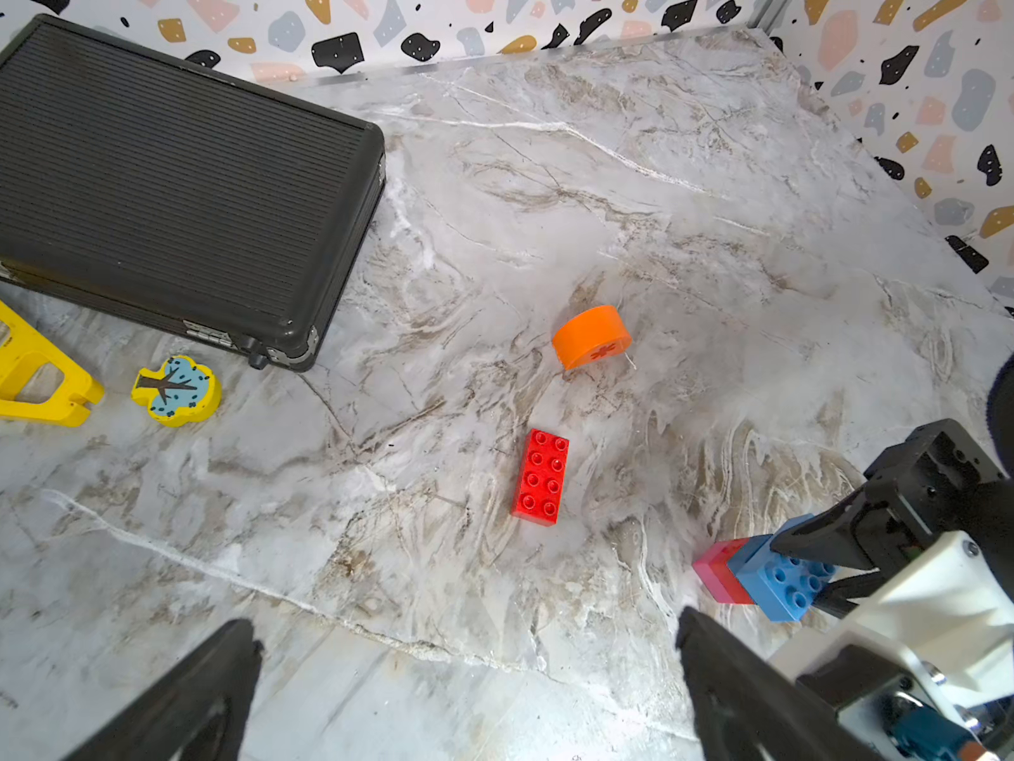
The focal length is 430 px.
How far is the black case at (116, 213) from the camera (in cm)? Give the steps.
Physical size ≈ 20.8 cm
Edges: (86, 306), (170, 55)
Apparent size = √((170 − 86)² + (306 − 55)²) = 265 px
Distance = focal length × physical size ÷ apparent size = 430 × 20.8 ÷ 265 = 33.8 cm
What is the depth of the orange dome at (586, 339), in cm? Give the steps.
Physical size ≈ 6.0 cm
Edges: (556, 353), (623, 323)
Apparent size = √((623 − 556)² + (353 − 323)²) = 73 px
Distance = focal length × physical size ÷ apparent size = 430 × 6.0 ÷ 73 = 35.3 cm
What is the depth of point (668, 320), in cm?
42.4
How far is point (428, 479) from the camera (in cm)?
33.2
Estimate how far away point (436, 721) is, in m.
0.276
